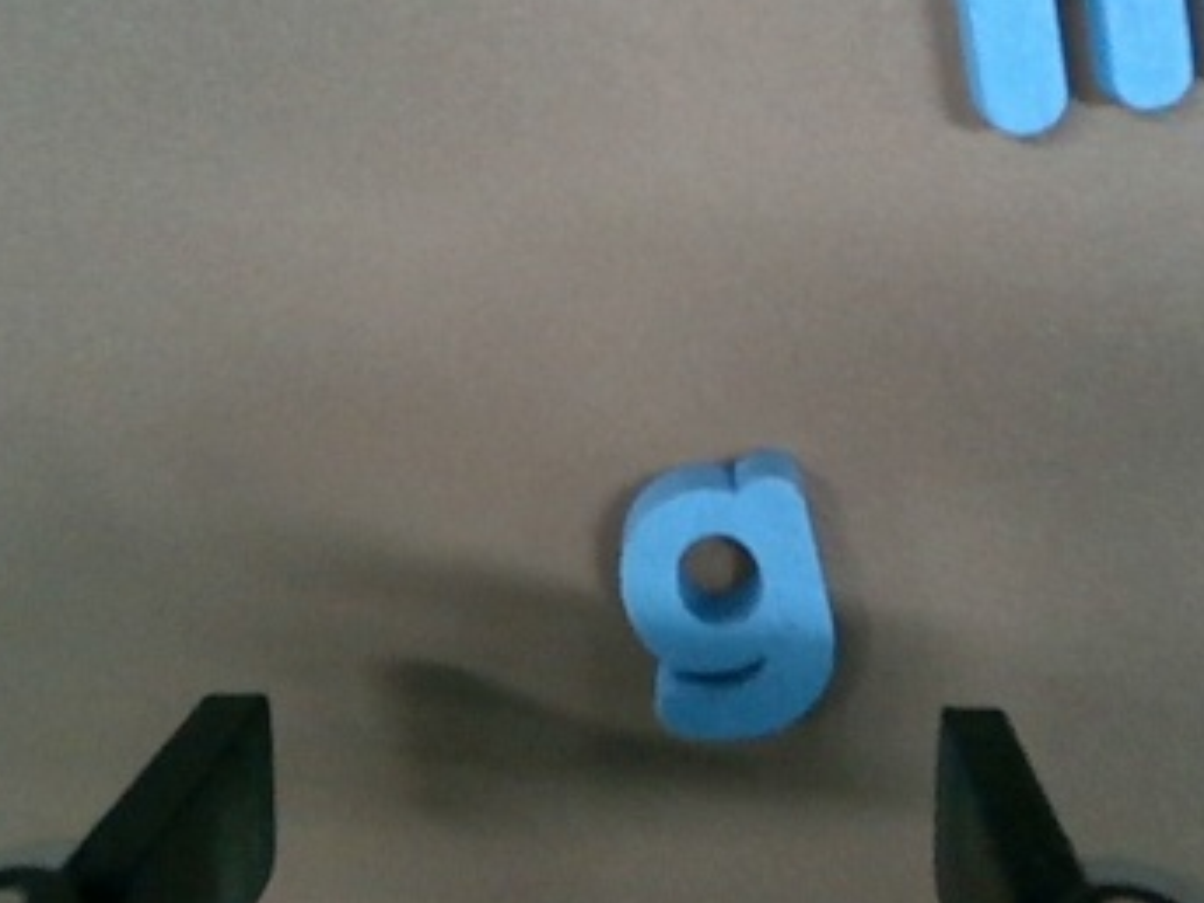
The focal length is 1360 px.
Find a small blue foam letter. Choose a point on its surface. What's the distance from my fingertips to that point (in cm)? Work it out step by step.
Where the fingertips would meet: pixel (604, 790), depth ~ 16.4 cm
Small blue foam letter: pixel (743, 656), depth ~ 16.1 cm
Forward = object depth - fingertip depth = 16.1 - 16.4 = -0.3 cm
Right of the fingertips ~ 1.7 cm
Down from the fingertips ~ -1.7 cm
Straight-line distance = sqrt(forward**2 + right**2 + down**2) = sqrt((-0.3)**2 + 1.7**2 + (-1.7)**2) = 2.4 cm
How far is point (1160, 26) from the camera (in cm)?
14.5
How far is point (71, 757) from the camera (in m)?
0.17
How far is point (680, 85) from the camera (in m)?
0.15
